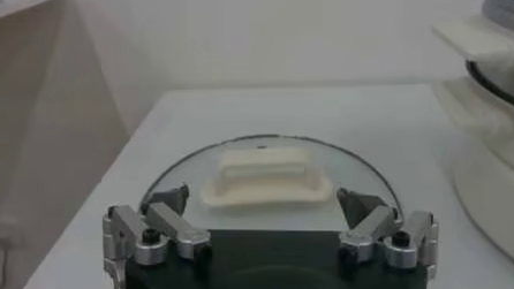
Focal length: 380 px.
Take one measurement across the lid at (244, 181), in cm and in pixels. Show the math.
Physical span ≈ 28.3 cm
Edges: (156, 180), (389, 184)
Span in the image = sqrt((389 - 156)^2 + (184 - 180)^2) = 233 px
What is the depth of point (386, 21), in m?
0.63
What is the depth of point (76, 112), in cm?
77.8
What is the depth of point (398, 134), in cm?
52.6
